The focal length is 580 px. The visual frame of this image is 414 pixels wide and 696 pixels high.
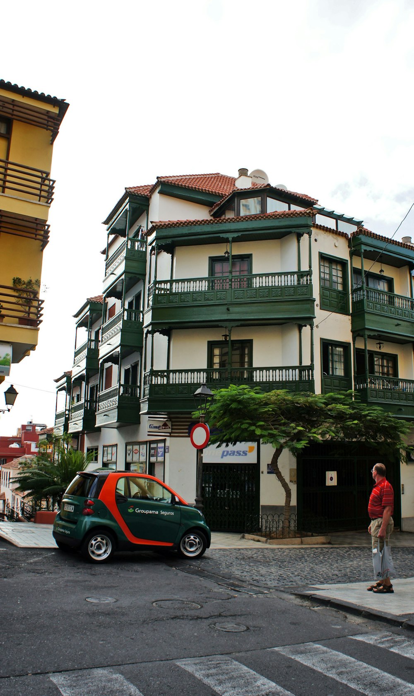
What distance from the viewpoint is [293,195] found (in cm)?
2436

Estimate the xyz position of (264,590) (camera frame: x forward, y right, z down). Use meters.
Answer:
(9.41, 0.93, 3.91)

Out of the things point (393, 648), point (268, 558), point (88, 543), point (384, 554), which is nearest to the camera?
point (393, 648)

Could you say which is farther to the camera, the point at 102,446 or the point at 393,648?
the point at 102,446

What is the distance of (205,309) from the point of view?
2191 centimetres

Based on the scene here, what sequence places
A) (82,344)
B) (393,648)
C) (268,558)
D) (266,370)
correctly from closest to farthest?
(393,648)
(268,558)
(266,370)
(82,344)

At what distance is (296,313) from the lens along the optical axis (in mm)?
21125

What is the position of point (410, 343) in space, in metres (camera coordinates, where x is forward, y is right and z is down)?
(25.16, 8.81, -0.19)

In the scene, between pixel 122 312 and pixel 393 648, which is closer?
pixel 393 648

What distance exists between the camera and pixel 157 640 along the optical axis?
6074 mm

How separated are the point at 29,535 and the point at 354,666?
10.4m

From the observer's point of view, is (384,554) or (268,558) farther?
(268,558)

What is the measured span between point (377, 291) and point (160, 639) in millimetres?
19427

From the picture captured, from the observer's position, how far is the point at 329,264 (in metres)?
23.2

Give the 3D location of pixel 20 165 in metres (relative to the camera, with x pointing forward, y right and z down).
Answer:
(15.80, -5.05, -4.96)

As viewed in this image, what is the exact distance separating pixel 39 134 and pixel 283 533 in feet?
45.0

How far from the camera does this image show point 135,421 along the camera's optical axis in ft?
80.2

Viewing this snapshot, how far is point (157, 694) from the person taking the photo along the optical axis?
4.66 m

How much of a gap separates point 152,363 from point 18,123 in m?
9.89

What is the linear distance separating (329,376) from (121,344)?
8.82 m

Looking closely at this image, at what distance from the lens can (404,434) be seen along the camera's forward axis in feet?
60.8

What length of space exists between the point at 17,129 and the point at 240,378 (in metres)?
11.0

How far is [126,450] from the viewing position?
87.1ft
